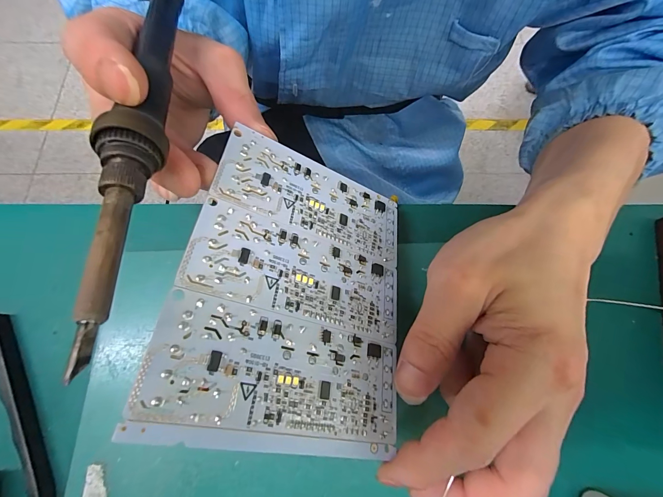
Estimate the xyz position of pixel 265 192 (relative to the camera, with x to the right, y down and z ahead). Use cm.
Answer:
(-3.2, -2.7, 14.7)

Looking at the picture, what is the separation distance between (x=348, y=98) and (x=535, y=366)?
272 millimetres

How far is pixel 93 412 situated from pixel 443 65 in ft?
1.118

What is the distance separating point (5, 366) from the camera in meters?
0.169

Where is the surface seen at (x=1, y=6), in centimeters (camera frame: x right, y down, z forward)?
(-140.5, -103.2, 130.3)

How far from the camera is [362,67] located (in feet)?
0.869

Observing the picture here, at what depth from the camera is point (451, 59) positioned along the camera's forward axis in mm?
251

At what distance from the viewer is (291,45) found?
8.68 inches

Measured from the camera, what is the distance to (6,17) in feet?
4.213

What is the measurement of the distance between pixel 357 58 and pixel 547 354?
0.829 feet

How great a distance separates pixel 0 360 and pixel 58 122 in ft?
4.389

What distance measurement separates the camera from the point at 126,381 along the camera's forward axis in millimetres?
171

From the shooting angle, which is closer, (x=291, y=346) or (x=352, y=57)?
(x=291, y=346)

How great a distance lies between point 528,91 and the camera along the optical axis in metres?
1.129

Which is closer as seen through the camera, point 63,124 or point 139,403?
point 139,403

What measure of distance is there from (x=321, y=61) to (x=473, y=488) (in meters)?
0.283

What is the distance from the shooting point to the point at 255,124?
15.6 cm

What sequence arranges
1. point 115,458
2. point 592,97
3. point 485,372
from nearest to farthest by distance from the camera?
point 485,372, point 115,458, point 592,97

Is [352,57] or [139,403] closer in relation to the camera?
[139,403]

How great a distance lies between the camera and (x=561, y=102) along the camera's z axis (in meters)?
0.203

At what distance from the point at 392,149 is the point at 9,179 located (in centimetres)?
139.0

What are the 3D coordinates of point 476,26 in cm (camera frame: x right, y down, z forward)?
(10.5, -16.1, 22.1)

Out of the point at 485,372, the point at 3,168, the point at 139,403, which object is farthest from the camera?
the point at 3,168
